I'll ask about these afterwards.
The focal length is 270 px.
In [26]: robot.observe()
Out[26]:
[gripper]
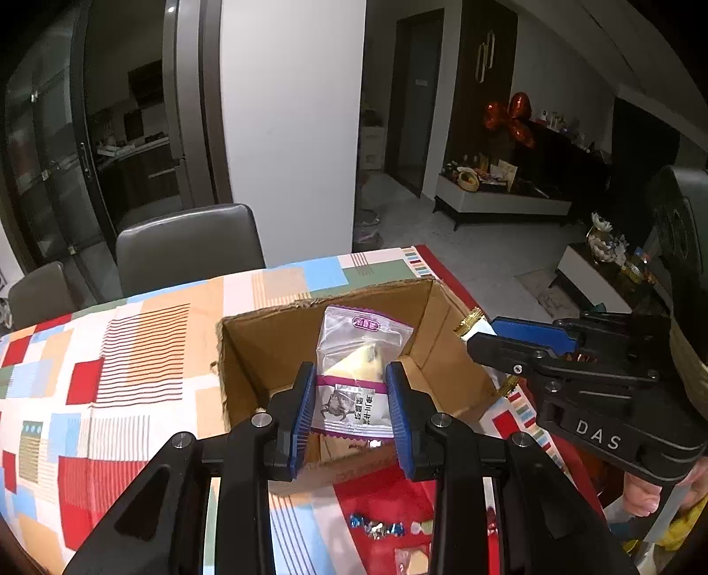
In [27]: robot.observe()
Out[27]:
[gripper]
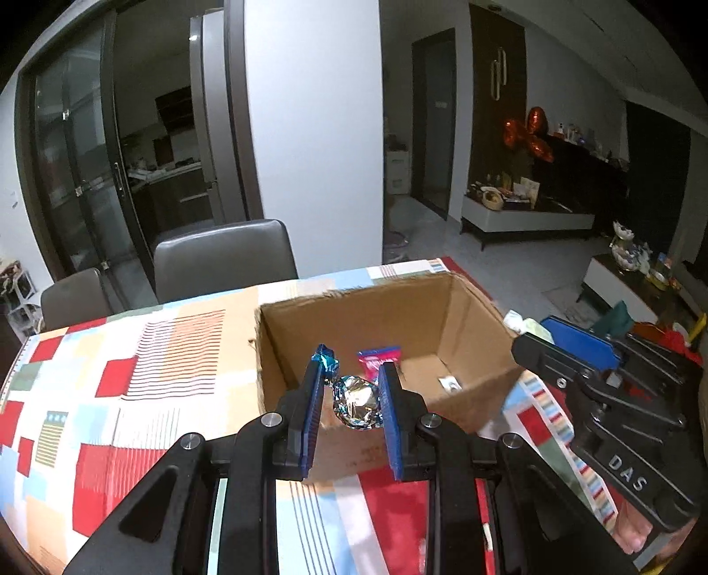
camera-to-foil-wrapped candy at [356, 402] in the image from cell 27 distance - 11 centimeters
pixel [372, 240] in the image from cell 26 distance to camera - 176 centimeters
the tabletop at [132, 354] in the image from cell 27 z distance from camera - 41 centimeters
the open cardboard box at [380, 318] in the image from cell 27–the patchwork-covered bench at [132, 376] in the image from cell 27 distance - 46 centimeters
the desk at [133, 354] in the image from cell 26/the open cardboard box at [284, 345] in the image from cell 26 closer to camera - The open cardboard box
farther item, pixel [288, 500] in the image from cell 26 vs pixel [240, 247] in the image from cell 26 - Pixel [240, 247] in the image from cell 26
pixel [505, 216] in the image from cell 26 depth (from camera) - 239 centimeters
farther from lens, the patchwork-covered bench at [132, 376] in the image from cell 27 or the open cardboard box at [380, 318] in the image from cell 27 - The patchwork-covered bench
